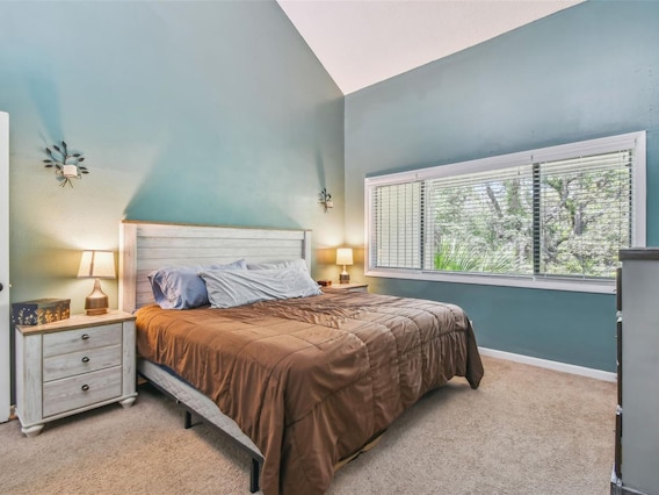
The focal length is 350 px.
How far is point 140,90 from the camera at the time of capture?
3.14 metres

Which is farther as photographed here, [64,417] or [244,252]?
[244,252]

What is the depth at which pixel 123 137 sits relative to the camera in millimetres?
3040

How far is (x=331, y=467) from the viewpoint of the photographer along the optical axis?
1.56m

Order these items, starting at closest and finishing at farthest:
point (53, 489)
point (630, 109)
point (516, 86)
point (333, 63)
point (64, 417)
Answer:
point (53, 489) < point (64, 417) < point (630, 109) < point (516, 86) < point (333, 63)

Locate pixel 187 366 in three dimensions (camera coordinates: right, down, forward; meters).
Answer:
(-0.84, 0.70, 2.13)

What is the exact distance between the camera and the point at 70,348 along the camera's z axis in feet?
7.73

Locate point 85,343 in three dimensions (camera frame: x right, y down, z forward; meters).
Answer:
(-1.62, 0.64, 2.41)

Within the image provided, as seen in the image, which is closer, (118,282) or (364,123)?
(118,282)

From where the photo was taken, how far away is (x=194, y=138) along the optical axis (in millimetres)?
3504

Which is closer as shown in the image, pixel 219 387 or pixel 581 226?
pixel 219 387

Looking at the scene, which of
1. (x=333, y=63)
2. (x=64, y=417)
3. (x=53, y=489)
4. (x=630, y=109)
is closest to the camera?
(x=53, y=489)

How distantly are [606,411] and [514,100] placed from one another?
2.87 m

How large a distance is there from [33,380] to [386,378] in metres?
2.14

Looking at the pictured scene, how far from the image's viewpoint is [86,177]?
284 centimetres

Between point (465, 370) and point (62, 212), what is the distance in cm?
333

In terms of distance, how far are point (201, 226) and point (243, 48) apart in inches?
79.5

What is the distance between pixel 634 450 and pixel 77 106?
397cm

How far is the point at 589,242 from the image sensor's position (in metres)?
3.10

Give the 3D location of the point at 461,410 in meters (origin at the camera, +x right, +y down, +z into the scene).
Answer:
(0.93, 1.14, 2.44)

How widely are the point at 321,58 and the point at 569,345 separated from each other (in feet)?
14.4

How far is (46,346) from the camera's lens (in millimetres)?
2273

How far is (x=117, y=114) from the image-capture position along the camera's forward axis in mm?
3006
